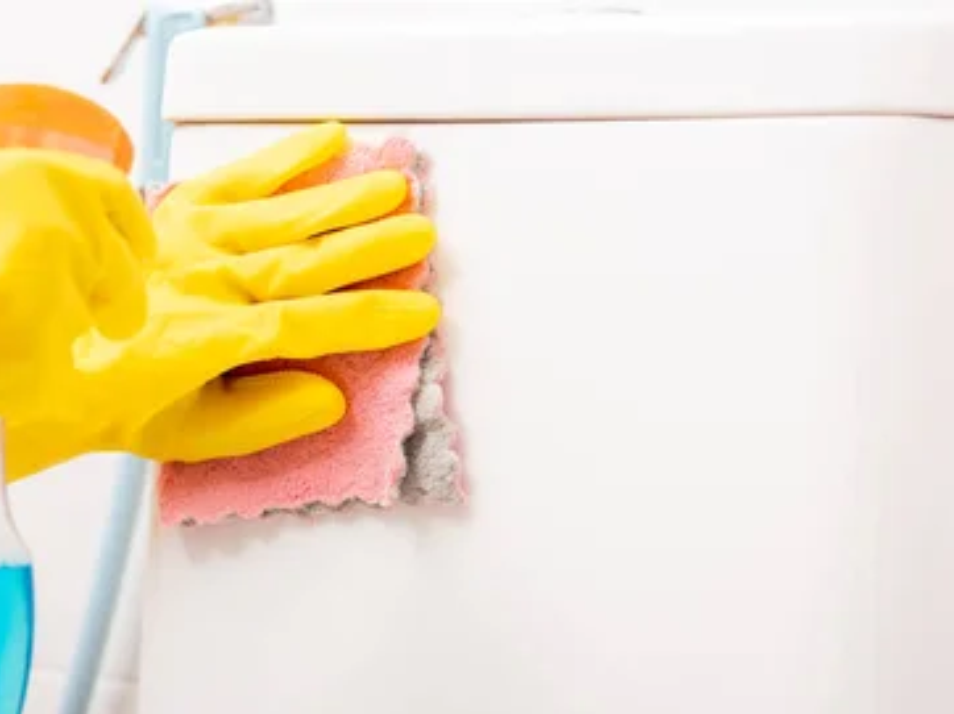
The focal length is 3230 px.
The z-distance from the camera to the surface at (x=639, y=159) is 112.8 cm.
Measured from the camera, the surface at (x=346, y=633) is 119.9 cm away.
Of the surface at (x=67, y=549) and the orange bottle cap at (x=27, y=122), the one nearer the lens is the orange bottle cap at (x=27, y=122).
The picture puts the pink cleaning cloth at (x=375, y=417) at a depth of 118.5 cm.
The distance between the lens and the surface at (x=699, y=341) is 112.1 cm.
